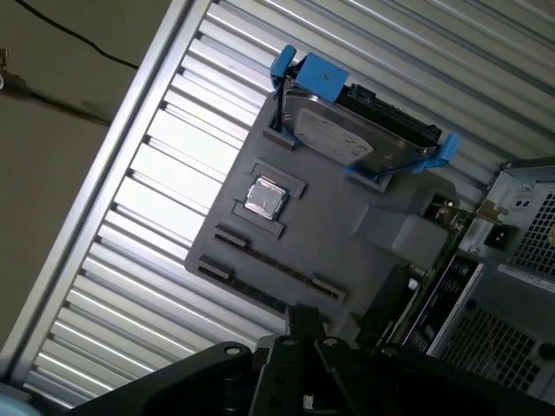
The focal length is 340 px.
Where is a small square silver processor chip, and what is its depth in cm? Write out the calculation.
Location: (266, 197)
Edges: (249, 189), (281, 206)
Size in the image = sqrt((281 - 249)**2 + (206 - 189)**2) = 36 px
True size ~ 3.6 cm
Depth = focal length * true size / size in the image = 340 * 3.6 / 36 = 34.0 cm
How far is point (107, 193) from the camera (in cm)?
35.7
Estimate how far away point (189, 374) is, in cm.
8.9
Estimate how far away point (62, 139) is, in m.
1.115
